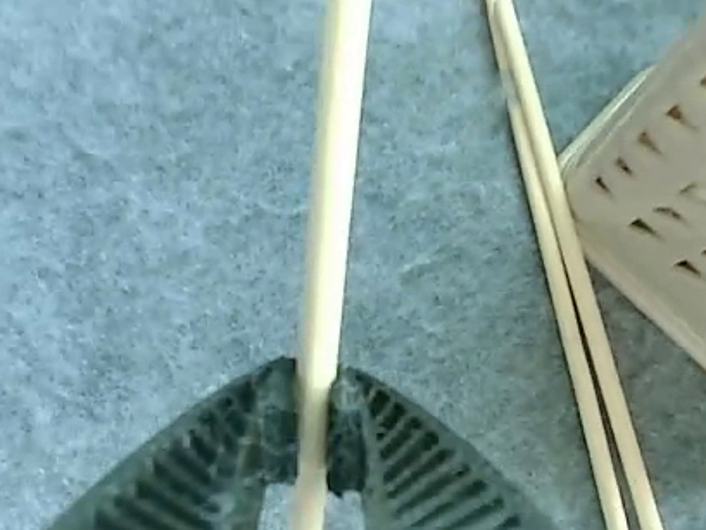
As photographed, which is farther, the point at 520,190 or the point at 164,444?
the point at 520,190

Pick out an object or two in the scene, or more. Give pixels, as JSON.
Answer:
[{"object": "slim wooden chopstick", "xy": [334, 152]}, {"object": "pale-wood chopstick", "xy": [339, 82]}]

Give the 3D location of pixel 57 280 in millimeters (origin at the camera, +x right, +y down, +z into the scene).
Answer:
(-85, 4, 227)

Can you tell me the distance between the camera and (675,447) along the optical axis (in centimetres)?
22.7

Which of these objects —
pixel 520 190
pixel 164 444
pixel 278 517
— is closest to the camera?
pixel 164 444

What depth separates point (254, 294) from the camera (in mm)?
229

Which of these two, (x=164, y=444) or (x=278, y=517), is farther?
(x=278, y=517)

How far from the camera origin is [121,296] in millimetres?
227

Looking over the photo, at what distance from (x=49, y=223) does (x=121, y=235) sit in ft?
0.070

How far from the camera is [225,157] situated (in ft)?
0.776

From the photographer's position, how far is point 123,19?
0.243m

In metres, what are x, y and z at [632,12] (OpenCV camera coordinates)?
(0.093, -0.083, 0.255)

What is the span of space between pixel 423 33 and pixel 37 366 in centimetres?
15.4

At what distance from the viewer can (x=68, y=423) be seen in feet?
0.717

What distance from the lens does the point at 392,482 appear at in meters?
0.099

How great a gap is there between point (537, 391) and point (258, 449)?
13.8 cm

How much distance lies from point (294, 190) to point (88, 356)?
7.6cm

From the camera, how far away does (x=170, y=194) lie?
23.4 centimetres
